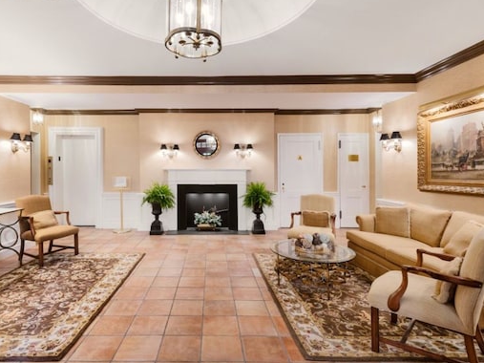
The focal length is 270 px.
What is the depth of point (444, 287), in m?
1.892
